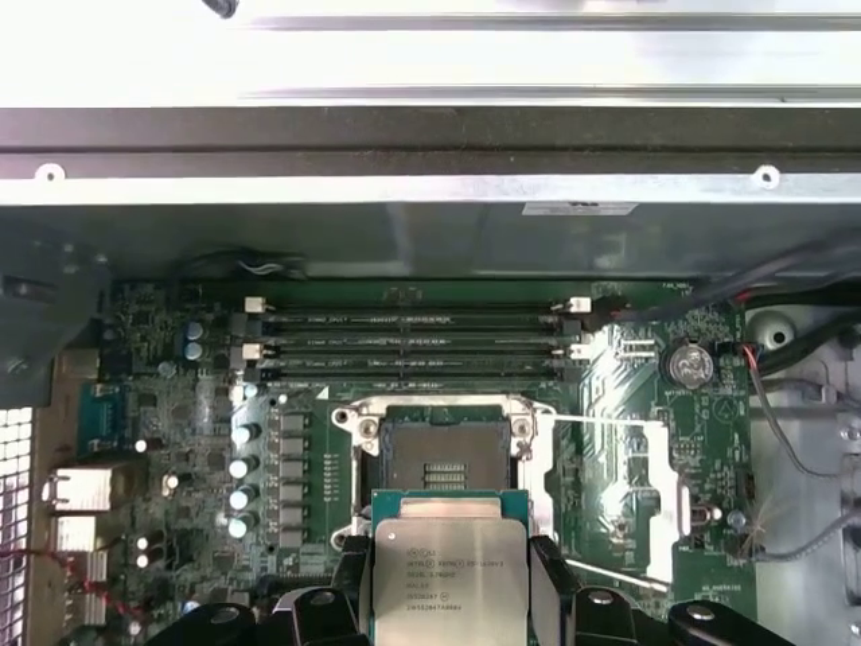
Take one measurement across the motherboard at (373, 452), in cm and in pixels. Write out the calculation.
Physical size ≈ 28.0 cm
Endpoints: (146, 462), (748, 438)
Size in pixels = √((748 − 146)² + (462 − 438)²) = 602 px
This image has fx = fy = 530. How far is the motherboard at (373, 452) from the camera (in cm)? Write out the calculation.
Distance from the camera = focal length × physical size / size in pixels = 530 × 28.0 / 602 = 24.7 cm
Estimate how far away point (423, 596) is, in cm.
14.2
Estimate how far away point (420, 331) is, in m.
0.246
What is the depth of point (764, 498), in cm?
25.8
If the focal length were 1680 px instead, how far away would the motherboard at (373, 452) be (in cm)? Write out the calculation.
Distance from the camera = focal length × physical size / size in pixels = 1680 × 28.0 / 602 = 78.1 cm
